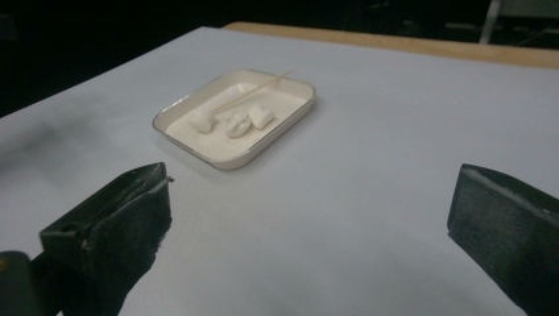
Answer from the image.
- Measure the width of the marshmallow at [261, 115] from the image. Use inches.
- Approx. 1.0 inches.
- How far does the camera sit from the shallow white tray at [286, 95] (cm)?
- Approx. 35.3 centimetres.
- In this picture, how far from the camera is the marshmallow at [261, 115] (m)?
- Approx. 0.303 metres.
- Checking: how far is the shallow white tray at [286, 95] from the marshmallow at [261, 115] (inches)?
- Approx. 2.6 inches.
